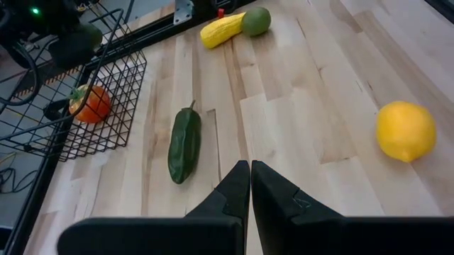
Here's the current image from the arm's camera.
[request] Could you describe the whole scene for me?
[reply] A black gripper reaches in from the bottom over a light wooden surface made of joined strips. A dark green pepper lies near the middle, a yellow lemon-like fruit sits to the right, and a yellow item and a green fruit rest near the top. On the left, a black wire basket holds a reddish-orange item, beside a dark bar and some cables.
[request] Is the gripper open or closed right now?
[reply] It looks closed.
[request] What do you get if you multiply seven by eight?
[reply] Fifty-six.
[request] Give your best guess for how wide the dark green pepper located at [184, 144] is. Give it in centimetres. Round it. Just the number.
[reply] 5
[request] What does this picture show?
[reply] It shows a wooden tabletop seen from a gripper's camera, with several pieces of produce spread out on it and a black wire basket at the left.
